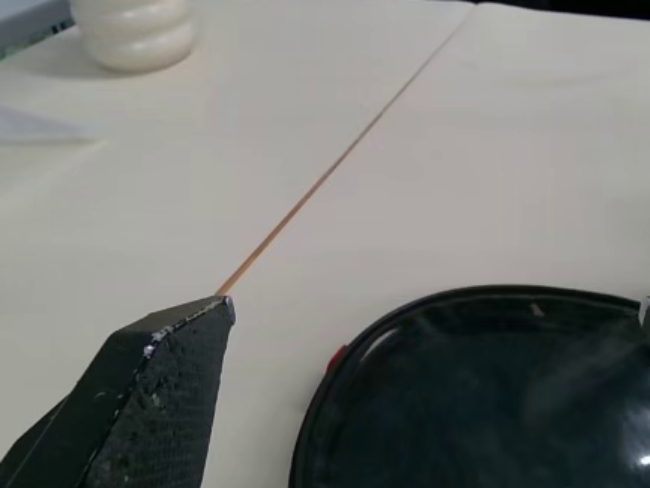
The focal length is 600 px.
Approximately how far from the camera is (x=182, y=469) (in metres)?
0.077

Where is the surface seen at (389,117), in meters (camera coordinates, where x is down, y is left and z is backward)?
(-0.091, -0.047, -0.428)

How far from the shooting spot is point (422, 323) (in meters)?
0.253

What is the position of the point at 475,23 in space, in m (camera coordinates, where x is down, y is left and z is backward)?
(-0.217, -0.147, -0.578)

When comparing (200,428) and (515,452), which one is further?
(515,452)

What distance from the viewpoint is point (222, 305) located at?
0.318 feet

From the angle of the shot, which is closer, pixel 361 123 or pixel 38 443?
pixel 38 443

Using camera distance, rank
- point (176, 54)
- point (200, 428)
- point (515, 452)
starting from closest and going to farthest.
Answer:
point (200, 428), point (515, 452), point (176, 54)

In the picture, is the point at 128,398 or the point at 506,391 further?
the point at 506,391

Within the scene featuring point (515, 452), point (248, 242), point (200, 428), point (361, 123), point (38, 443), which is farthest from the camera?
point (361, 123)

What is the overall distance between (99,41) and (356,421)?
16.81 inches

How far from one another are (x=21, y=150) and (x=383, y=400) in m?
0.340

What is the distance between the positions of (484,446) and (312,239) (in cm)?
15.3

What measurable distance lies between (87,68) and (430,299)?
0.427 metres

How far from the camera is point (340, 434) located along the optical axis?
21.5 centimetres

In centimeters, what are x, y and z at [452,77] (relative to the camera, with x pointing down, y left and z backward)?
(-13.4, -10.3, -47.5)

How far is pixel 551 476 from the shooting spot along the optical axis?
193mm

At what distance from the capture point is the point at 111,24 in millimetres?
505

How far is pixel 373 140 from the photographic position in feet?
1.321

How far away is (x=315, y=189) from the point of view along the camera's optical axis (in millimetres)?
363

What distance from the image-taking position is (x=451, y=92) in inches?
17.81
